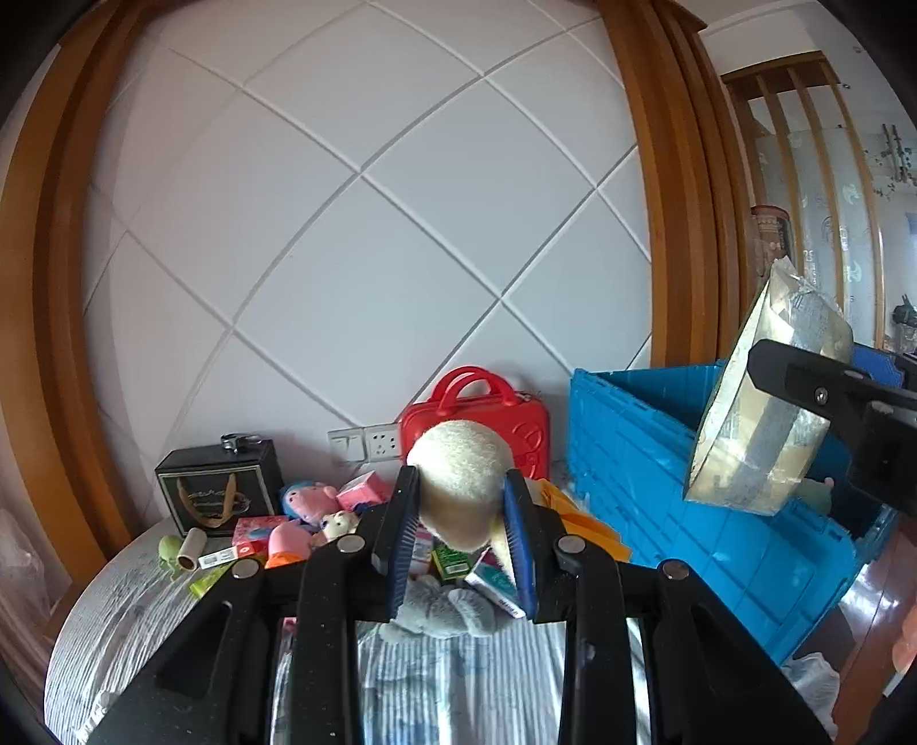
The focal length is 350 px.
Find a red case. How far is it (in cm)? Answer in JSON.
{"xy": [514, 415], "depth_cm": 65.5}
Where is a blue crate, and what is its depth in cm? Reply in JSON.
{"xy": [645, 471], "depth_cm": 37.8}
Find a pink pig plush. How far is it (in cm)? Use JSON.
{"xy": [307, 500], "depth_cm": 56.2}
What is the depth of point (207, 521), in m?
0.56
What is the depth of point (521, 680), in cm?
32.2
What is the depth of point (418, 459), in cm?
11.7
